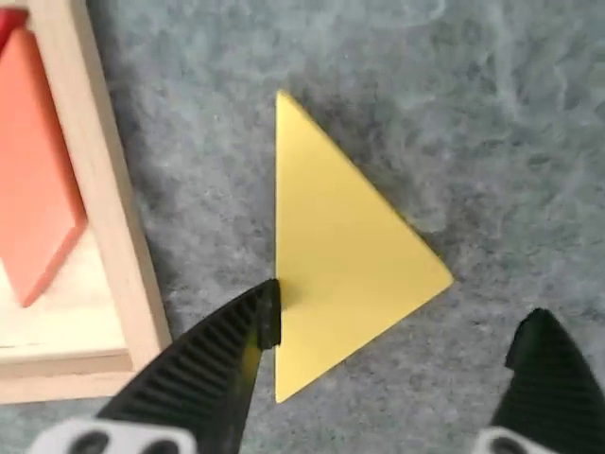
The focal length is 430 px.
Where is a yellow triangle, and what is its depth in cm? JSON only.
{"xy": [355, 270], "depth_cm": 12.2}
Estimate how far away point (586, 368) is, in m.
0.09
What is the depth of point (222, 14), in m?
0.10
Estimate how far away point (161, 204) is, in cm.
12.2
